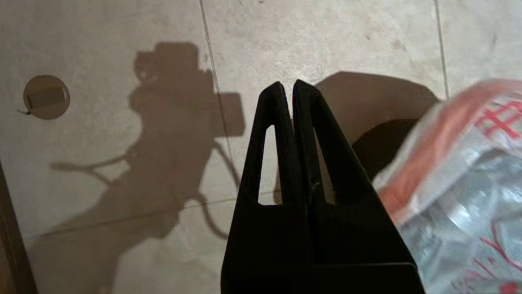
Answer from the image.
### I'm wondering whether the round floor fitting located at (45, 97) is less wide than 3 centimeters. Write 1 for yes and 0 for no.
0

### Along the viewing direction, how far away is the round floor fitting located at (45, 97)?
48.4 centimeters

